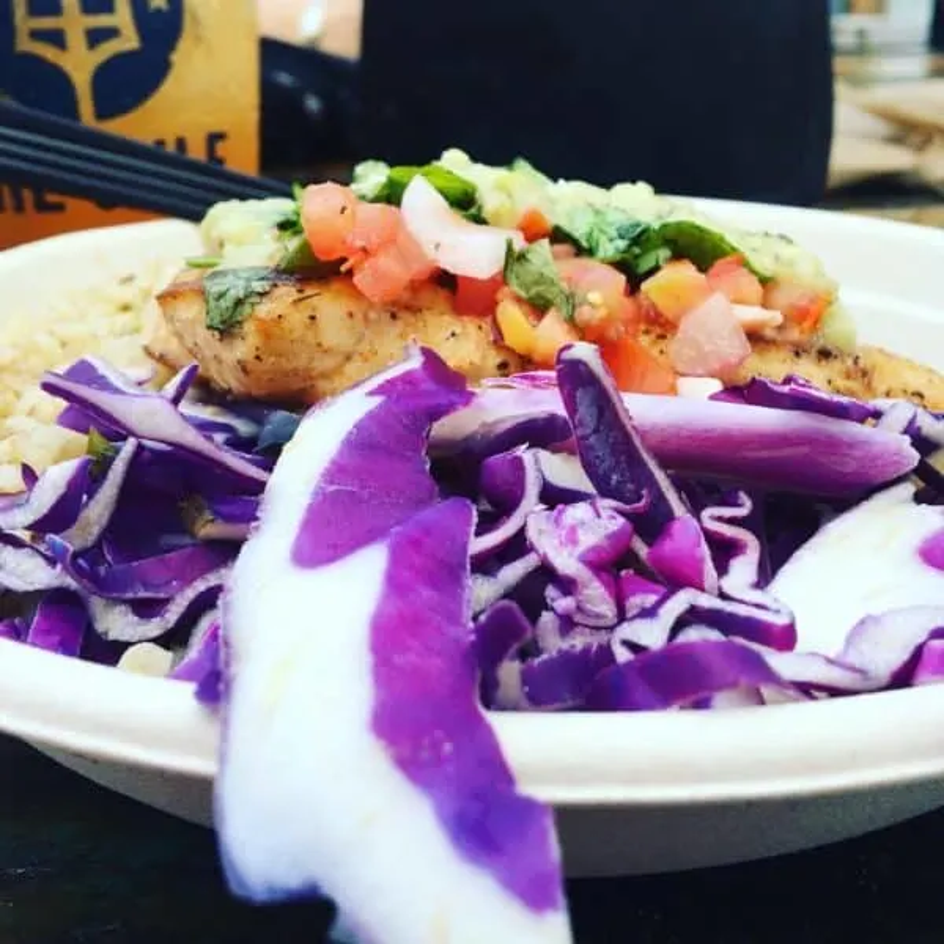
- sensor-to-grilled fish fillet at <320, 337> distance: 33 cm.
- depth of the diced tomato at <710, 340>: 33 cm.
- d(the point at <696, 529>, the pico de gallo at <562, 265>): 7 cm.
